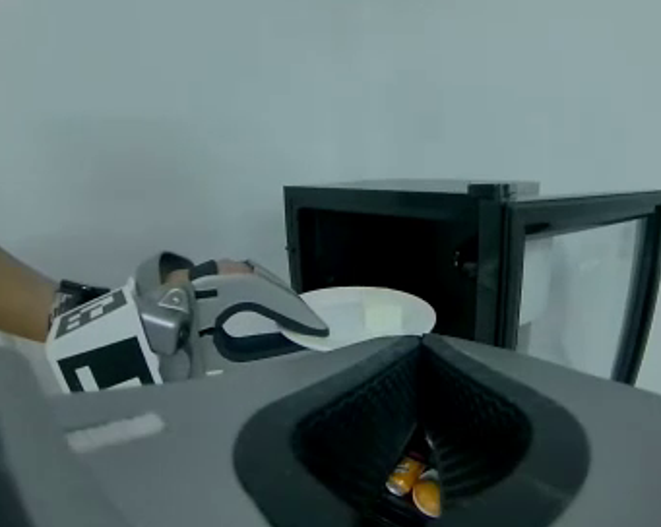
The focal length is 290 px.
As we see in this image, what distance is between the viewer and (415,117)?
741mm

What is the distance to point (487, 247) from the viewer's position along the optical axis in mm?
256

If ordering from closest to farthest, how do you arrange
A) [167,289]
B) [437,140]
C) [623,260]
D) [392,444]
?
[392,444], [167,289], [623,260], [437,140]

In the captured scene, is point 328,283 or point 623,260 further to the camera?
point 328,283

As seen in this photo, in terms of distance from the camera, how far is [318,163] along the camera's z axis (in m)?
0.882

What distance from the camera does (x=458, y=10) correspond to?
552 mm

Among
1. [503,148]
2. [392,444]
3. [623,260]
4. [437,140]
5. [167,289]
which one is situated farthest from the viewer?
[437,140]

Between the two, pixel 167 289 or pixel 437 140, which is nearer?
pixel 167 289

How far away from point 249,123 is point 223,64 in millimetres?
165

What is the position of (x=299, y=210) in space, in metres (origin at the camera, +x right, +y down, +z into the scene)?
(-0.057, -0.094, 0.536)

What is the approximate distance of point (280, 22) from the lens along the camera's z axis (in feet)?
2.287

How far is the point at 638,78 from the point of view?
31.1 cm

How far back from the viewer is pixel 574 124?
1.490ft

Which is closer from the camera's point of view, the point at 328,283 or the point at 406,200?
the point at 406,200

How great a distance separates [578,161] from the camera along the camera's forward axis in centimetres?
47.5

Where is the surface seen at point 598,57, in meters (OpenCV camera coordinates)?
(0.571, -0.448, 0.359)

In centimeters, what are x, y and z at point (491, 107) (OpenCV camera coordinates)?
(38.8, -38.8, 58.3)

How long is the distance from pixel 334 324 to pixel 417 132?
0.676m

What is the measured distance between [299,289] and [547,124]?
26.40 inches

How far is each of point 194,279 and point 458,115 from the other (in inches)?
28.59

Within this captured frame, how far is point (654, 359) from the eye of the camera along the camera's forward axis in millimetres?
447

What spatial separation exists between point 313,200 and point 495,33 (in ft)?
2.068

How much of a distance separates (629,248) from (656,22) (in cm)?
55.0
